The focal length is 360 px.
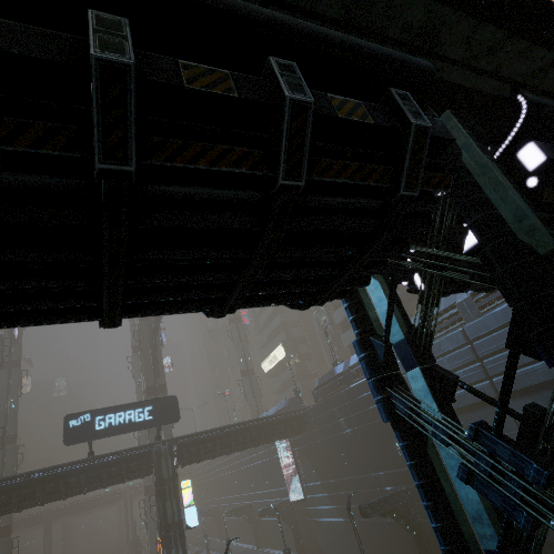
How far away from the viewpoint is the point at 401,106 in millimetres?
3427

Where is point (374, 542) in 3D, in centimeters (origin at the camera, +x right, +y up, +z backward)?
(706, -1924, -2600)

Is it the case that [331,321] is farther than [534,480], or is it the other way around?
[331,321]

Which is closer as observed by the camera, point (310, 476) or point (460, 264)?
point (460, 264)

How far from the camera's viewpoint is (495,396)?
694 inches

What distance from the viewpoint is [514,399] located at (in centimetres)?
1704

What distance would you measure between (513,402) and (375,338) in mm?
15698

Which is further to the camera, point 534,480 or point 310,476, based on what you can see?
point 310,476

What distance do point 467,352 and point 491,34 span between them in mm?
17541

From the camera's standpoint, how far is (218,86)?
8.64ft

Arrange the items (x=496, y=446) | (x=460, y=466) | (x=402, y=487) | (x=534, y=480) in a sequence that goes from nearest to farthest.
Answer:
(x=534, y=480), (x=496, y=446), (x=460, y=466), (x=402, y=487)

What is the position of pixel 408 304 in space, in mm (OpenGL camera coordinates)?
(13329, -2823, -36635)

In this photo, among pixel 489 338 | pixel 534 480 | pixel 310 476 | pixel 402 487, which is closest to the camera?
pixel 534 480

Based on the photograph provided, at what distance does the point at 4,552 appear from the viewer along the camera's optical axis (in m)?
35.3

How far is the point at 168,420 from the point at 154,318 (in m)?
14.0

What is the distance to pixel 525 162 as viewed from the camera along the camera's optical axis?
4.89 meters

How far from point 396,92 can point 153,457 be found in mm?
33072

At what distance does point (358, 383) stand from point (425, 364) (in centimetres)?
2191

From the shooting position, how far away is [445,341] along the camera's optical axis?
1993 centimetres

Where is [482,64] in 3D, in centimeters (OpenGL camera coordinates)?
(272, 282, -479)

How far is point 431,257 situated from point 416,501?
23793 millimetres

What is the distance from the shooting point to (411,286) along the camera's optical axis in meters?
7.36

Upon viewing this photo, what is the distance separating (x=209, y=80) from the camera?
2629 millimetres
